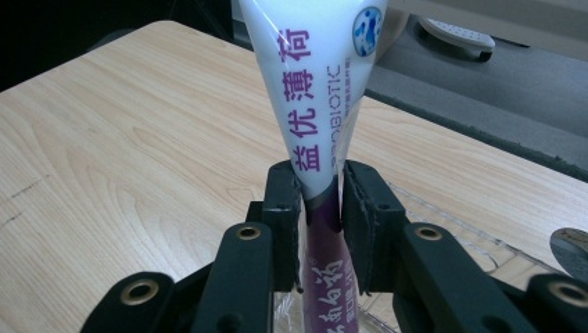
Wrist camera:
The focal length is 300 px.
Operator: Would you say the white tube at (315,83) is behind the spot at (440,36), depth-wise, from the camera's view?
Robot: nope
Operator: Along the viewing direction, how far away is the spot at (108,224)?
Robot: 0.228 meters
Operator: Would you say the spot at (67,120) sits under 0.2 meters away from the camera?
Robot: nope
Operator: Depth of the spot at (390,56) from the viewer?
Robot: 1.516 meters
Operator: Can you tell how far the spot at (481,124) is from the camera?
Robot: 1.218 meters
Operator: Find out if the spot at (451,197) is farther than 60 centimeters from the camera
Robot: nope
